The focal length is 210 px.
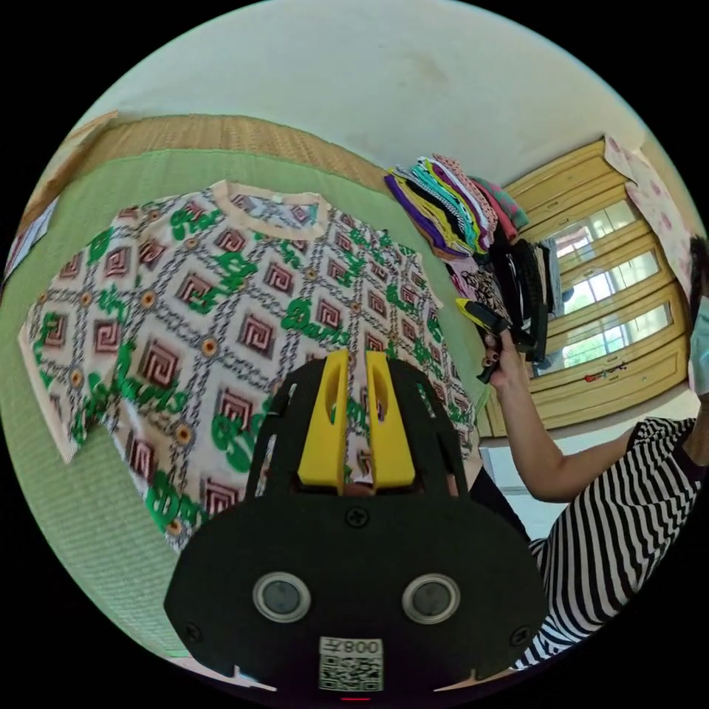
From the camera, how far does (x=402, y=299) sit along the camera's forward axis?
20.56 inches

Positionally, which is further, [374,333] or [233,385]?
[374,333]

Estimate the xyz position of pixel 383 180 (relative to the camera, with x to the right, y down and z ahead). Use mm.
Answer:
(132, -884, 786)

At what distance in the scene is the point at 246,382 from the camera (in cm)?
24.3

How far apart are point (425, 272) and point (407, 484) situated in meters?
0.730

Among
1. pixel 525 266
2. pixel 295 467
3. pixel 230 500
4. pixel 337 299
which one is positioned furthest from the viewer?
pixel 525 266

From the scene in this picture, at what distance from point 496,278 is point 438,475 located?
1595 millimetres

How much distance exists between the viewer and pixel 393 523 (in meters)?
0.045

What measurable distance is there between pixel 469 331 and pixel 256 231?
81.1cm

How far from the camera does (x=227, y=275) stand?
10.11 inches

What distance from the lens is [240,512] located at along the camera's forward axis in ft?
0.148

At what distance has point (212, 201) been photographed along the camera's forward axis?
249mm

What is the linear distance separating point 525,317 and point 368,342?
1468 millimetres

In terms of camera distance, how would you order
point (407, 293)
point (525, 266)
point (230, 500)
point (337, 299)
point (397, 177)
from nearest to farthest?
point (230, 500) → point (337, 299) → point (407, 293) → point (397, 177) → point (525, 266)

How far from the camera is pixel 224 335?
239 millimetres

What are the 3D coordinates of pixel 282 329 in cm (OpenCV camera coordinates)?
(-11.1, -4.6, 29.6)

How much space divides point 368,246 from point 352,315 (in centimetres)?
24.3

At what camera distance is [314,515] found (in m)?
0.047

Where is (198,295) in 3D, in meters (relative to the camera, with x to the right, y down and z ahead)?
(-0.215, -0.089, 0.224)

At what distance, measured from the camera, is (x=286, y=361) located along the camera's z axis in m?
0.287

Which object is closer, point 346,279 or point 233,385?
point 233,385

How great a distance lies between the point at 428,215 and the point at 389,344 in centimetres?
72.4

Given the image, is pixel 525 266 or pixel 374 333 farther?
pixel 525 266
